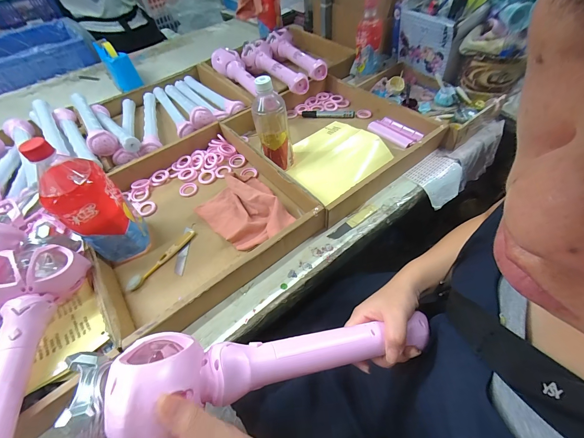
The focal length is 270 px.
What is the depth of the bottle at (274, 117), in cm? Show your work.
Edges: (266, 75), (281, 169)
Physical span across the view ≈ 18.6 cm
Span in the image = √((281 − 266)² + (169 − 75)²) = 95 px
Depth = focal length × physical span ÷ span in the image = 270 × 18.6 ÷ 95 = 52.9 cm
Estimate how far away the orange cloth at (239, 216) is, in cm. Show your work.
Edges: (226, 175), (281, 230)
Physical span across the view ≈ 14.7 cm
Span in the image = √((281 − 226)² + (230 − 175)²) = 78 px
Depth = focal length × physical span ÷ span in the image = 270 × 14.7 ÷ 78 = 50.9 cm
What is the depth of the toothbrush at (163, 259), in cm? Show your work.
Edges: (126, 290), (195, 232)
Physical span across the view ≈ 15.6 cm
Span in the image = √((195 − 126)² + (290 − 232)²) = 90 px
Depth = focal length × physical span ÷ span in the image = 270 × 15.6 ÷ 90 = 46.8 cm
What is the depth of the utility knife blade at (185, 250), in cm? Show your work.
Edges: (189, 227), (177, 275)
Physical span across the view ≈ 8.7 cm
Span in the image = √((189 − 177)² + (275 − 227)²) = 49 px
Depth = focal length × physical span ÷ span in the image = 270 × 8.7 ÷ 49 = 47.9 cm
